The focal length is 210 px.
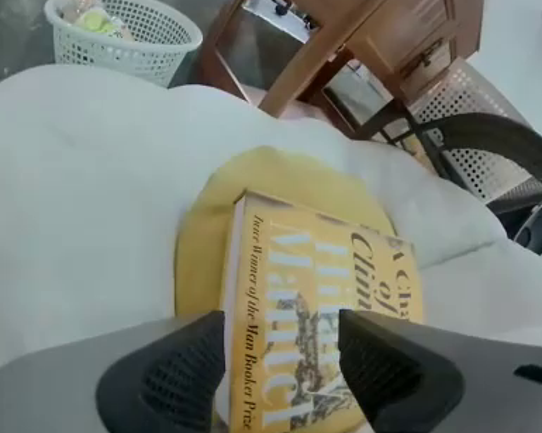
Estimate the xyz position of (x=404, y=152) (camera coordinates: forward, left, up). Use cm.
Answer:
(42.0, -30.5, 14.6)

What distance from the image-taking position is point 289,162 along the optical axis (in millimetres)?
285

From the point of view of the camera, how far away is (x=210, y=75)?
52.2 cm

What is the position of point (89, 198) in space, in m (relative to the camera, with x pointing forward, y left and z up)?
(0.141, 0.143, 0.012)

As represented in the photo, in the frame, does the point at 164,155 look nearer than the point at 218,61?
Yes

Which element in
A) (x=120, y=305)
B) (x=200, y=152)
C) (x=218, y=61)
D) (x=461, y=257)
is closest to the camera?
(x=120, y=305)

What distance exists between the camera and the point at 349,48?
0.286m

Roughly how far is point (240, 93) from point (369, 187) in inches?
14.29

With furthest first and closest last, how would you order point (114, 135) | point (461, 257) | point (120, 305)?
point (461, 257) > point (114, 135) > point (120, 305)

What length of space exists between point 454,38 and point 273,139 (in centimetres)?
57.7

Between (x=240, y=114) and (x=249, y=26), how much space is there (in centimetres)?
37.9

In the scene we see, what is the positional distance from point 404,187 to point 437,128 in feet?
0.591

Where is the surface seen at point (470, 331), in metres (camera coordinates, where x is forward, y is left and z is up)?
(0.228, -0.303, -0.184)

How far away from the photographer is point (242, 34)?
46.6 centimetres

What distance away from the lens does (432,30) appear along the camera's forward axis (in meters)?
0.289

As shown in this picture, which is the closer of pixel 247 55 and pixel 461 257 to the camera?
pixel 461 257

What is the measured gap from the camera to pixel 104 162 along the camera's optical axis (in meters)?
0.156

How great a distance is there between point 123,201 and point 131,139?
65mm

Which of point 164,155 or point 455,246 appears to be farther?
point 455,246

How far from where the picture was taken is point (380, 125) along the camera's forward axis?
0.515 meters

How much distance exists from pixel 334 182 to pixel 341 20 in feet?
0.874

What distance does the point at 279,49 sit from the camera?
539mm

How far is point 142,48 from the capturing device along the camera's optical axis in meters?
0.215
